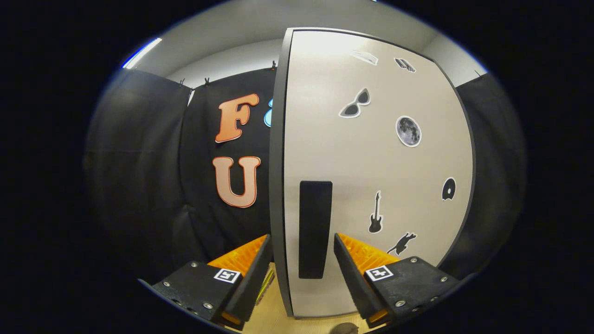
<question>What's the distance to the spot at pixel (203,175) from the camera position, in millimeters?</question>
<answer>about 762 millimeters</answer>
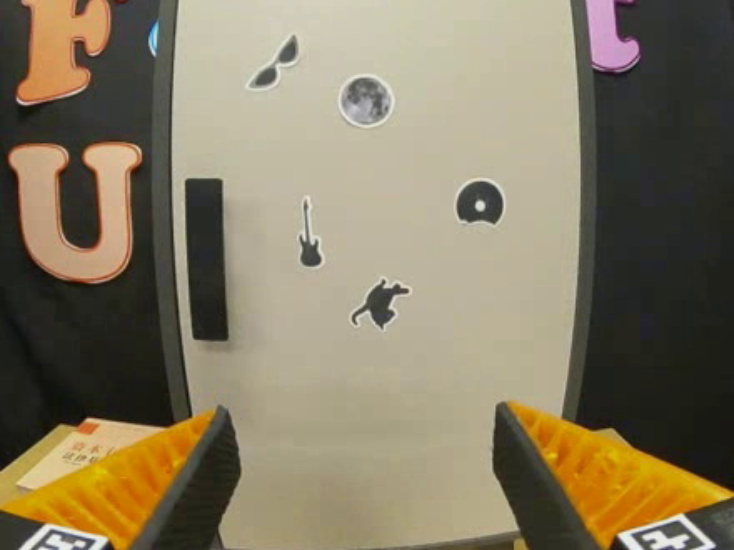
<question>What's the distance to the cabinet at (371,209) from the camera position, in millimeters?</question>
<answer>about 421 millimeters</answer>
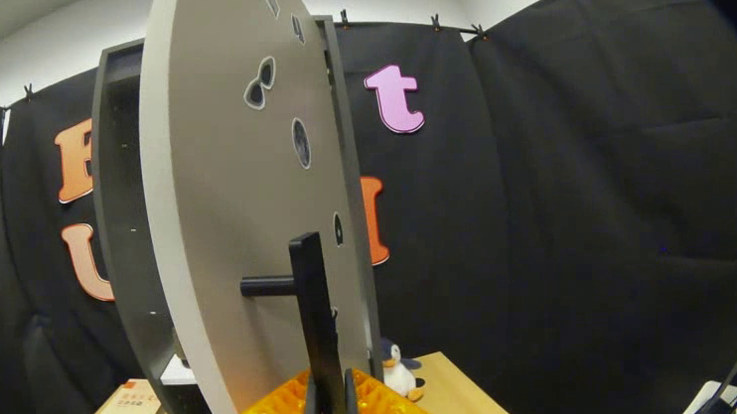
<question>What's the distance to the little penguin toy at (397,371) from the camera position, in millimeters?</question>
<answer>about 695 millimeters</answer>
